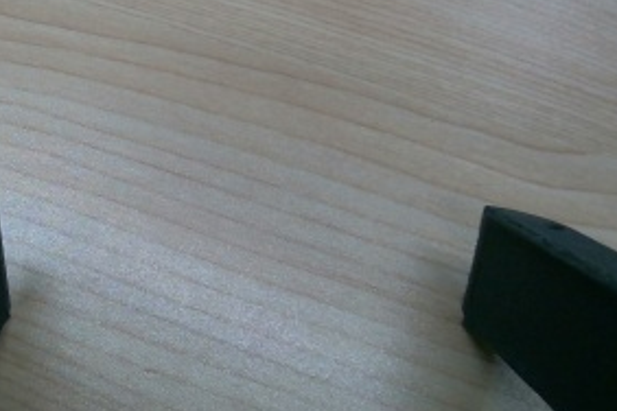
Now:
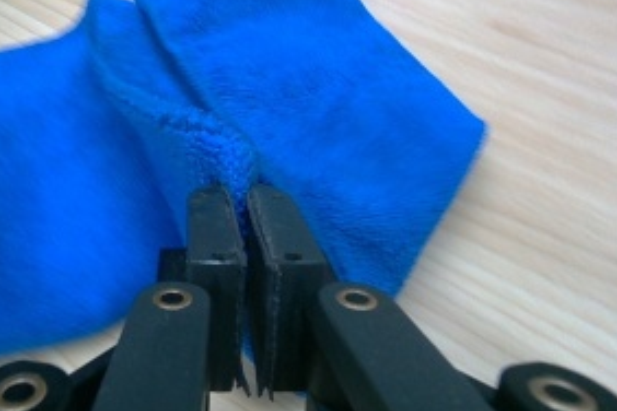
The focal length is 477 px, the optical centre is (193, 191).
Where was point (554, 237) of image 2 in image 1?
[217, 60]
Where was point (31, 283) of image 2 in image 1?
out of view
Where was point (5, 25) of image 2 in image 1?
out of view
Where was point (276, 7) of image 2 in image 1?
out of view
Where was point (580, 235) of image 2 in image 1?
[246, 51]
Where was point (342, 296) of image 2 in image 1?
on the gripper
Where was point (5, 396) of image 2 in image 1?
on the gripper
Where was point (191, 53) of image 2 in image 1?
out of view
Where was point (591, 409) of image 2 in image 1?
on the gripper
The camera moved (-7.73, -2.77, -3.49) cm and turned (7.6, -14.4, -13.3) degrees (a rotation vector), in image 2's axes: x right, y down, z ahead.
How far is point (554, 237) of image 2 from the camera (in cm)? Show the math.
Match in image 1: (217, 60)
Lens distortion: small
With the camera's turn undone = (217, 60) rotated by (-7.6, 14.4, 13.3) degrees = (362, 144)
Disparity in x = 362 − 554 = -192 px
Pixels from centre = 362 − 193 = 169 px
Depth = (focal length × move right − pixels from centre × move ahead) / disparity = (477 × (-7.73) − 169 × (-3.49)) / (-192) = (-3687.21 − (-589.81)) / (-192) = -3097.4 / (-192) = 16.1 cm
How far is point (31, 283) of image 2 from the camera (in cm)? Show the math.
Match in image 1: out of view, so can't triangulate
Depth by eye ≈ 14.3 cm
